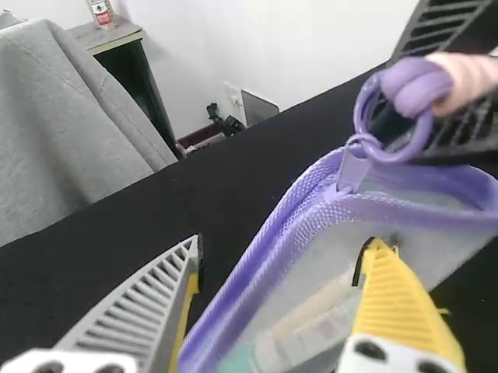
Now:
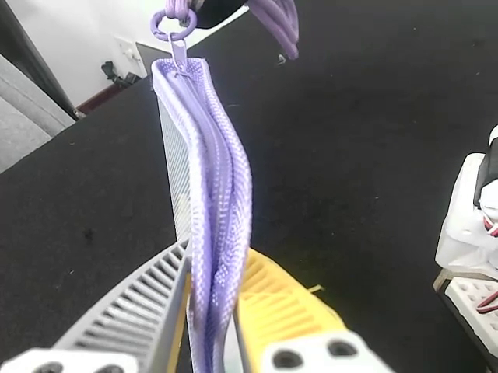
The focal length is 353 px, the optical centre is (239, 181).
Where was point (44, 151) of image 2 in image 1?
[146, 185]
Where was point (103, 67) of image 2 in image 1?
[208, 107]
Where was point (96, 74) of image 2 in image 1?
[201, 113]
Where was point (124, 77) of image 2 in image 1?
[224, 119]
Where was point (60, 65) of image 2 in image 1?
[172, 102]
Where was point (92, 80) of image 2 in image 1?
[196, 118]
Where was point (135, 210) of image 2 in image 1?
[215, 261]
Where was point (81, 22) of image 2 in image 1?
[197, 68]
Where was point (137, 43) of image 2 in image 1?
[242, 91]
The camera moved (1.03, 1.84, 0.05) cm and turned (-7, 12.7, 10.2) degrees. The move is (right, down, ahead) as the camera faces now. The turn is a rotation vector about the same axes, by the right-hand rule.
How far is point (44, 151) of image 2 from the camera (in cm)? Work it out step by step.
In image 1: (146, 185)
Lens distortion: small
Corrected for the turn = (146, 185) rotated by (7, -12.7, -10.2) degrees = (54, 166)
Parallax in y = 166 - 151 = 15 px
Pixels from centre = 166 - 181 = -15 px
Depth = (focal length * move down - pixels from centre * move ahead) / parallax = (353 * 1.84 - (-15) * 0.05) / 15 = (649.52 - (-0.75)) / 15 = 650.27 / 15 = 43.4 cm
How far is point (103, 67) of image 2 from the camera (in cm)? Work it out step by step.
In image 1: (208, 107)
Lens distortion: small
Corrected for the turn = (208, 107) rotated by (7, -12.7, -10.2) degrees = (106, 70)
Parallax in x = 106 - 103 = 3 px, too small to triangulate
Estimated depth: about 157.1 cm
